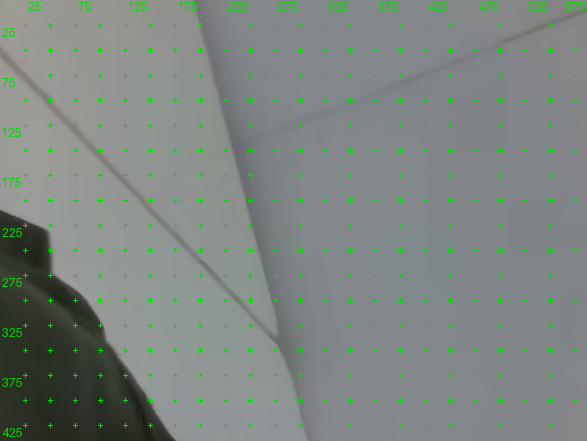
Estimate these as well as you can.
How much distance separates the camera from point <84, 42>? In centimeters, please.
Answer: Depth: 50.2 cm.
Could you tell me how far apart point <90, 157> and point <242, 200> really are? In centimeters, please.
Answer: Close to 33.4 cm.
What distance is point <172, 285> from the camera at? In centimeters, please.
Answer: That's 50.9 cm.
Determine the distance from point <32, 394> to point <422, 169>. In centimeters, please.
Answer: It comes to 52.4 cm.
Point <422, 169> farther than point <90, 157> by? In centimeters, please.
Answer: Point <422, 169> is farther by 32.0 cm.
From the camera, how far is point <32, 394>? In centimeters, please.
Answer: I'd estimate 28.6 cm.
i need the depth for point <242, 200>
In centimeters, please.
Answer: About 77.9 cm.
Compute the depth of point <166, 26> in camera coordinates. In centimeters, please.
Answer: Looks like 72.2 cm.
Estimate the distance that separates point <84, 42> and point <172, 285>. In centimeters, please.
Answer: My estimate is 13.2 cm.
